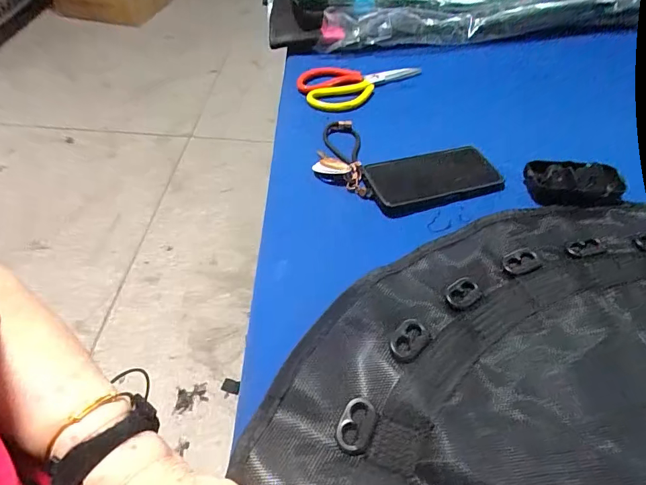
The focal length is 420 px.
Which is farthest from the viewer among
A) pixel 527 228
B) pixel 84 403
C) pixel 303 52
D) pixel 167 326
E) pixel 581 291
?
pixel 167 326

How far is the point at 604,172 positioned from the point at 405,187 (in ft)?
0.80

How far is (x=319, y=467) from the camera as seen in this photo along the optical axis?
0.998 ft

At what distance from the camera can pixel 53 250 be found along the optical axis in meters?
1.39

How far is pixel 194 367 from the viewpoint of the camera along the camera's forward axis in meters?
1.13

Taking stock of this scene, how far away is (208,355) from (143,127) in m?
1.20

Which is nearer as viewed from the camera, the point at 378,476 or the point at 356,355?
the point at 378,476

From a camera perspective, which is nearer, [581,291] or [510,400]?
[510,400]

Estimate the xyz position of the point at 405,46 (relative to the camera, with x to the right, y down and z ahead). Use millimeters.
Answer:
(151, -358, 762)

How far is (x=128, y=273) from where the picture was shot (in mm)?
1332

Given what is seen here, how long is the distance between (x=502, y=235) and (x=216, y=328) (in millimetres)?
932

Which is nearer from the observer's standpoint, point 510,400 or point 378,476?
point 378,476

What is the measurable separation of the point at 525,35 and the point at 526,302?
0.67m

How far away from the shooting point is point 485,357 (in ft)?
1.18

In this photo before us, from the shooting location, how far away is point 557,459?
306mm

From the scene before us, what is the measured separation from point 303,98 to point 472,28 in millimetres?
372

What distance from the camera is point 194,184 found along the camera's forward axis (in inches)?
65.68

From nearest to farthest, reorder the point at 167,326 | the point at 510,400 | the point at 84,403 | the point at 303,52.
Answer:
the point at 84,403
the point at 510,400
the point at 303,52
the point at 167,326

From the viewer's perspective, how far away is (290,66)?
71.1 centimetres

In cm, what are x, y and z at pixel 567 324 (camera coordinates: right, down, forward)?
(22.6, 7.6, 38.7)

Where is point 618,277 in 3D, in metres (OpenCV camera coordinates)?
(0.300, 0.035, 0.423)

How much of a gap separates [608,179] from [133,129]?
186.8cm

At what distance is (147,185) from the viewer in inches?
65.36
